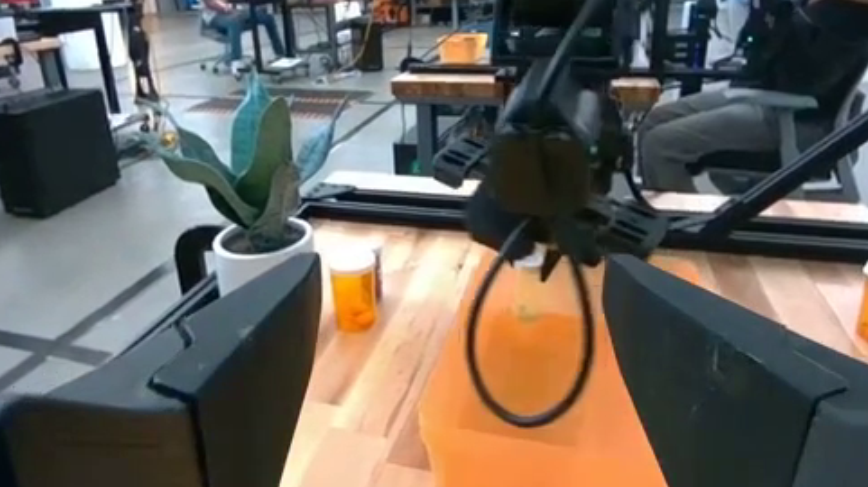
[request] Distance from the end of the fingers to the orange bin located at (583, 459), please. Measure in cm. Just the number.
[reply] 27.3
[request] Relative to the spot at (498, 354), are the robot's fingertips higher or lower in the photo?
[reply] higher
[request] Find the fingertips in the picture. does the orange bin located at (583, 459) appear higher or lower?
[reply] lower
